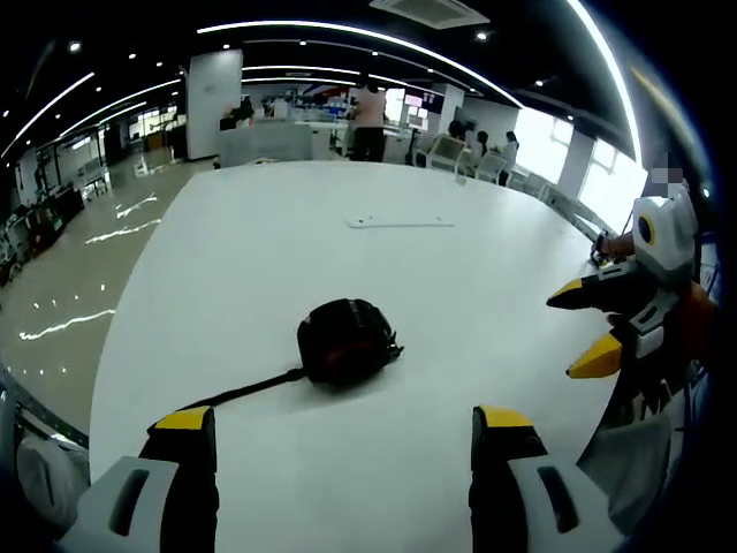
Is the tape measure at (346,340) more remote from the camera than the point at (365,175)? No
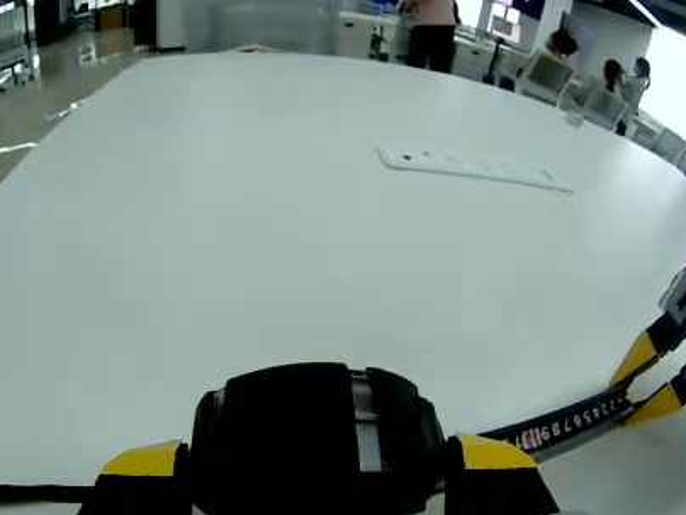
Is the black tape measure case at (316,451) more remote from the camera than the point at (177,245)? No
